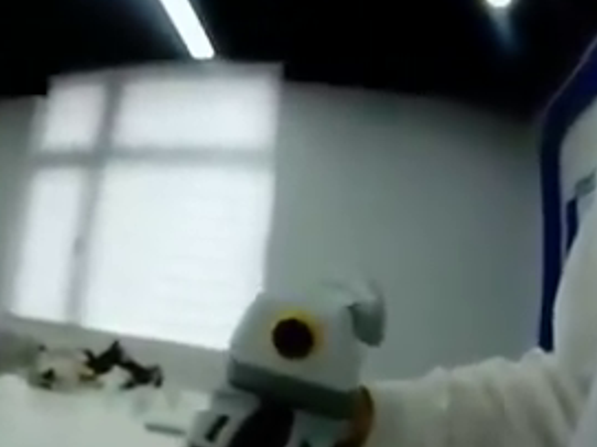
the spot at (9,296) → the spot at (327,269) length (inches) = 77
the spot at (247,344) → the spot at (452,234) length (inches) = 97
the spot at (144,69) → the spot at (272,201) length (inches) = 49
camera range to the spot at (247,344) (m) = 0.26
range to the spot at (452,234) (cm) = 256
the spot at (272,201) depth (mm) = 2614
